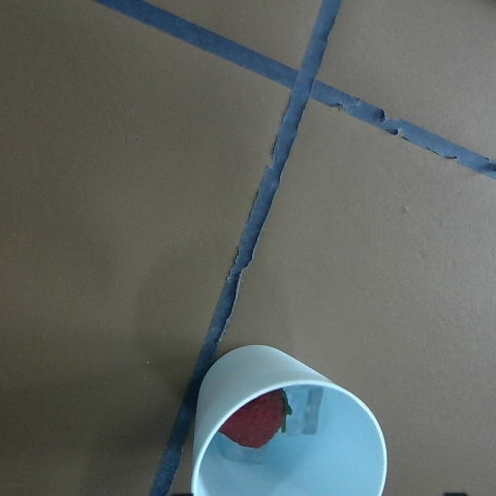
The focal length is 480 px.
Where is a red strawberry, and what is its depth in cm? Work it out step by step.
Position in the image: (253, 426)
Edges: (232, 439), (286, 403)
Size in pixels = √((286 - 232)² + (439 - 403)²) = 65 px
True size ≈ 3.2 cm
Depth = focal length × true size / size in pixels = 480 × 3.2 / 65 = 23.6 cm
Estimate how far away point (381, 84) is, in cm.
25.9
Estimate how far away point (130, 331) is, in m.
0.240
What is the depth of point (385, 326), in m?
0.276
